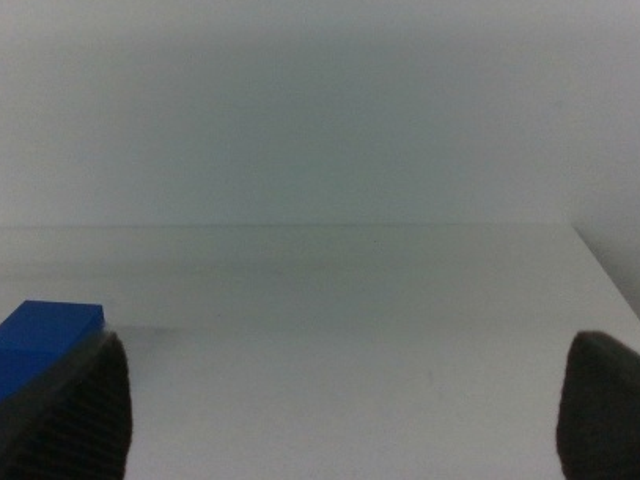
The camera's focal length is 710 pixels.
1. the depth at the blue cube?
38.9 cm
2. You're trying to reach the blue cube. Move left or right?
Left
